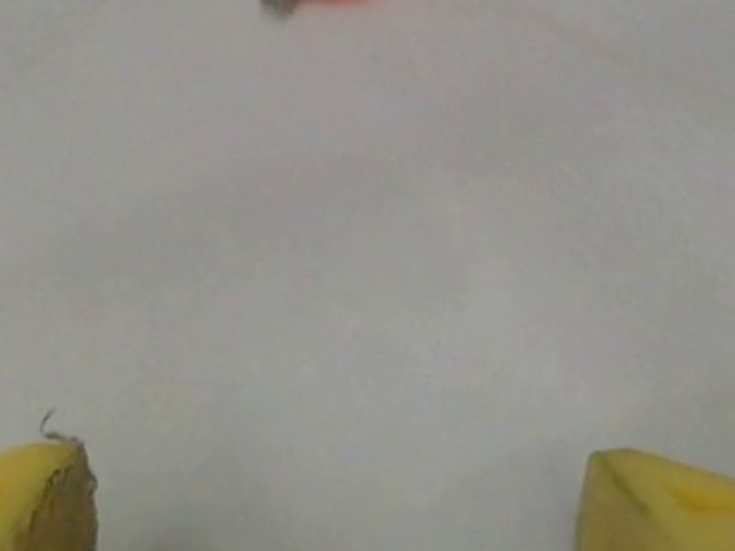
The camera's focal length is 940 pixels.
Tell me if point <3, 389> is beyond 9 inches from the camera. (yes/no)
no
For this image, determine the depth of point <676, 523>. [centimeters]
approx. 8 centimeters
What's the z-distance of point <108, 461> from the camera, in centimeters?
approx. 11 centimeters
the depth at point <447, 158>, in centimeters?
approx. 12 centimeters
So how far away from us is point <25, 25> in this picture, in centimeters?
approx. 14 centimeters
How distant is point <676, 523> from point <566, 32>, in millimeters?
approx. 75 millimeters
